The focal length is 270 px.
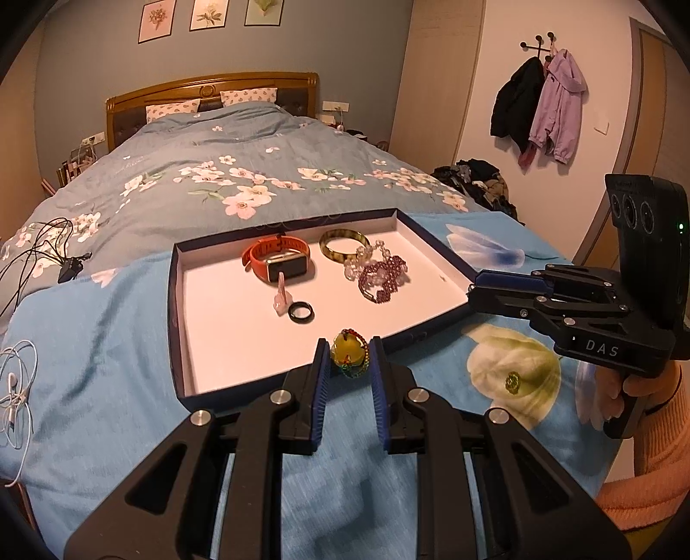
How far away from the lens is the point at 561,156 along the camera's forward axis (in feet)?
3.231

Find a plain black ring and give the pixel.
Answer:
(301,312)

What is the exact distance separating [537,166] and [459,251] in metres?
1.473

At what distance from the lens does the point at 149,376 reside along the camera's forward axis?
0.510 ft

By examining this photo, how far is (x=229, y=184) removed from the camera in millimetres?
547

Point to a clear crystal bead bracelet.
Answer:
(362, 258)

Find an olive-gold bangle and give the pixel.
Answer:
(343, 244)

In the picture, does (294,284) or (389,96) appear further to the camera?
(389,96)

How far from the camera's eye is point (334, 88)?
1.931 m

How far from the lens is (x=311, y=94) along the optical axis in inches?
71.80

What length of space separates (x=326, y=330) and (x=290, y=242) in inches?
4.86

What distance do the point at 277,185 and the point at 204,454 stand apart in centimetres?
66.0

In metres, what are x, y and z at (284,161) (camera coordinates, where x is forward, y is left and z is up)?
(0.905, 0.236, 0.436)

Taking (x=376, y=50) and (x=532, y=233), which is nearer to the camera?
(x=532, y=233)

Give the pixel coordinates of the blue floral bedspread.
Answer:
(108,344)

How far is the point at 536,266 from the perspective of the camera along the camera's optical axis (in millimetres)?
369

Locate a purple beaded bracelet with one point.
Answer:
(383, 280)

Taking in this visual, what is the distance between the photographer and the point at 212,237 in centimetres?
26.6

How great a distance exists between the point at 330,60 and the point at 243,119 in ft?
3.429

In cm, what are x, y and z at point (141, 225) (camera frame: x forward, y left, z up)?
(39.4, 40.1, 10.2)

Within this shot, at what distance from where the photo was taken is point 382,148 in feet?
8.301

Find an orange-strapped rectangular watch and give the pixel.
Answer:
(279, 260)
